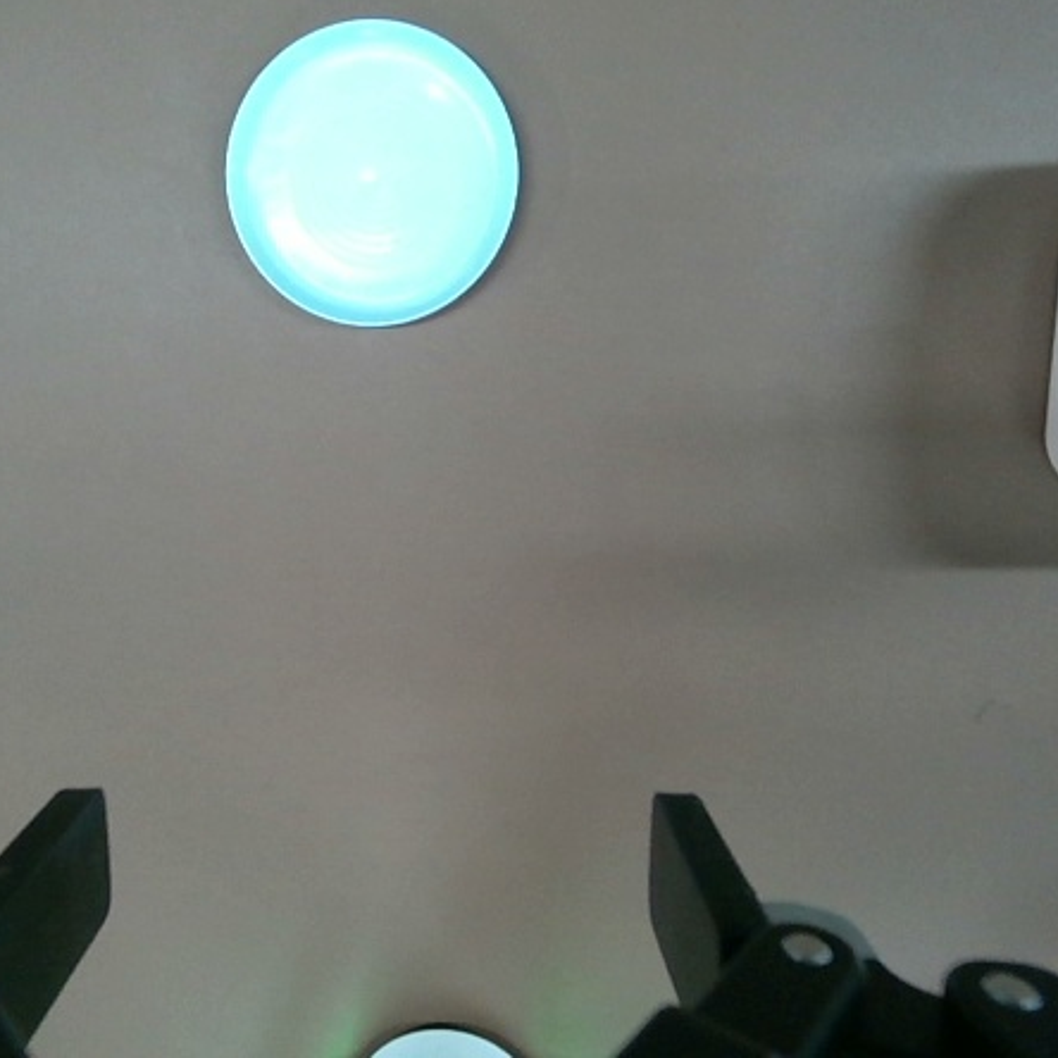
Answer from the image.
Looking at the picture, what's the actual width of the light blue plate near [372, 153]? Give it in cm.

18.5 centimeters.

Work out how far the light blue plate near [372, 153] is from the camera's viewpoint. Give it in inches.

23.2 inches.

